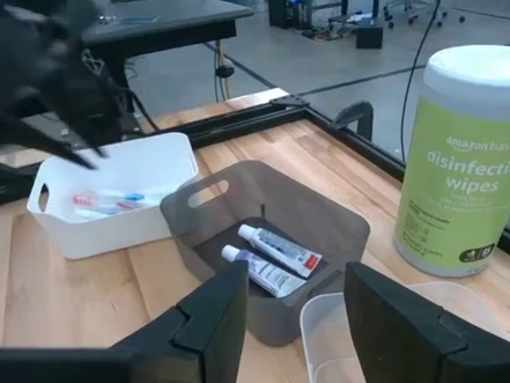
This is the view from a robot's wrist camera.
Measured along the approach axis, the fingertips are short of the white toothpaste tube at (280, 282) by 24.7 centimetres.
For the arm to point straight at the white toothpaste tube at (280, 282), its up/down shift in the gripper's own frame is 15.4 centimetres down.
